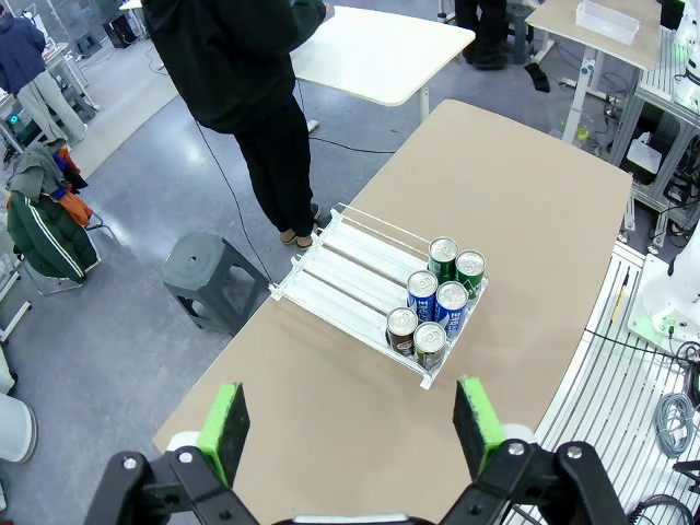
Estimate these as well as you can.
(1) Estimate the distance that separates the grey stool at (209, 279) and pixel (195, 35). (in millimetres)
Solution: 898 mm.
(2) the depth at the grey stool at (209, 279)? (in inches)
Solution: 57.5 in.
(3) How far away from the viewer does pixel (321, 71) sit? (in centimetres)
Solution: 127.3 cm.
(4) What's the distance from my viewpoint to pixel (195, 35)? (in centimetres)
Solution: 90.3 cm.
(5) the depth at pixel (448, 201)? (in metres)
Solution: 0.889 m.
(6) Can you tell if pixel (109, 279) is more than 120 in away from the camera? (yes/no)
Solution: No.
